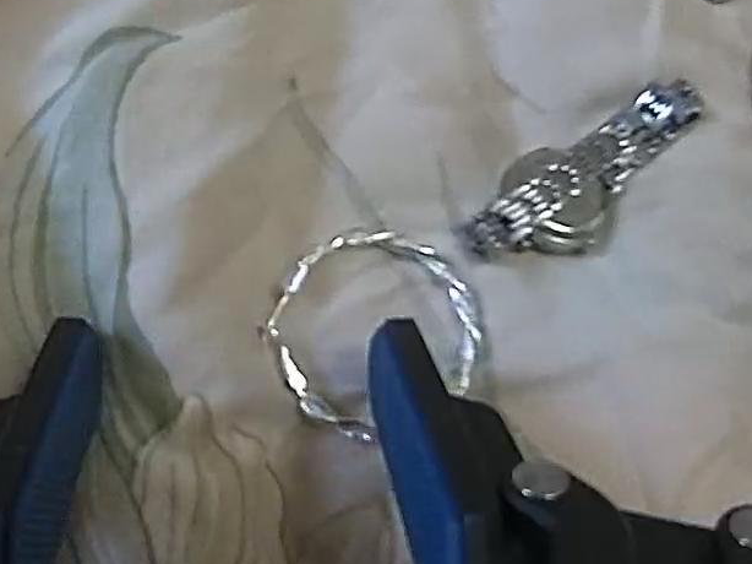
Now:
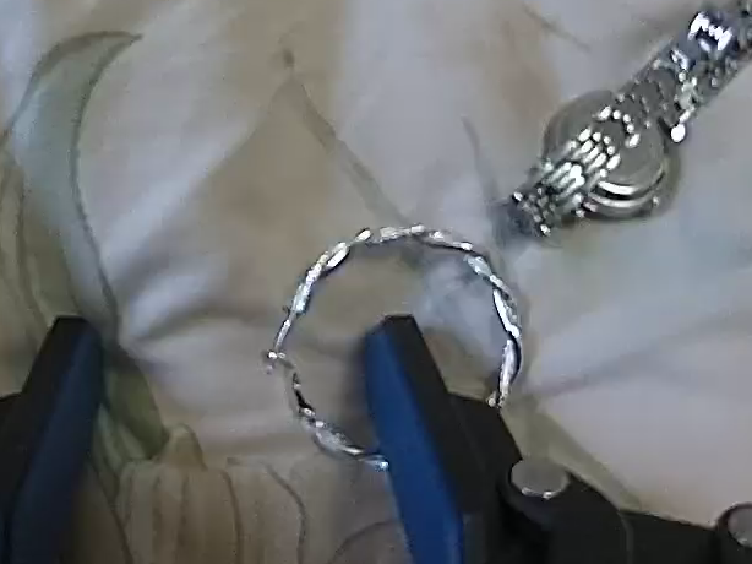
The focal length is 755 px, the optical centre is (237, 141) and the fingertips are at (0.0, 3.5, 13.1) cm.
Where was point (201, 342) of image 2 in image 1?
[206, 315]
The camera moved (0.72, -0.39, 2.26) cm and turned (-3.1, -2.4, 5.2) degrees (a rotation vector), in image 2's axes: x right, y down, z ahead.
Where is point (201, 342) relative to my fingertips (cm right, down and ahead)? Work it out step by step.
Match in image 1: (206, 315)
Lens distortion: small
With the camera's turn undone = (206, 315) rotated by (3.1, 2.4, -5.2) degrees = (252, 273)
Shift in y = 273 - 342 = -69 px
Pixels from centre = 273 - 141 = 132 px
Depth = (focal length * move down - pixels from centre * move ahead) / shift = (755 * (-0.39) - 132 * 2.26) / (-69) = (-294.45 - 298.32) / (-69) = -592.77 / (-69) = 8.6 cm
Right of the camera = (x - centre x) * depth / focal length = (201 - 237) * 8.6 / 755 = -0.4 cm
Down from the camera = (y - centre y) * depth / focal length = (342 - 141) * 8.6 / 755 = 2.3 cm
Offset = (right, down, depth) - fingertips = (-0.4, 2.3, 8.6) - (0.0, 3.5, 13.1) = (-0.4, -1.2, -4.5) cm
Between the fingers? no
